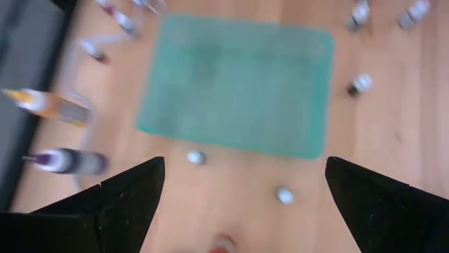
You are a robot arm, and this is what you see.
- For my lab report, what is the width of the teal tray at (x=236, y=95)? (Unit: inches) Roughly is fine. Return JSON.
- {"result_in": 12}
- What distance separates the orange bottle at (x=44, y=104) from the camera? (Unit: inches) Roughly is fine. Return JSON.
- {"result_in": 12}
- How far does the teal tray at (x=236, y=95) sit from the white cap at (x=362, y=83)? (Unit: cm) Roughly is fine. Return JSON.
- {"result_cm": 19}
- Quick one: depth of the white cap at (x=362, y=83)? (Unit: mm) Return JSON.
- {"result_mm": 328}
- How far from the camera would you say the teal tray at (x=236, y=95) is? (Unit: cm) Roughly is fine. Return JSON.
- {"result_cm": 38}
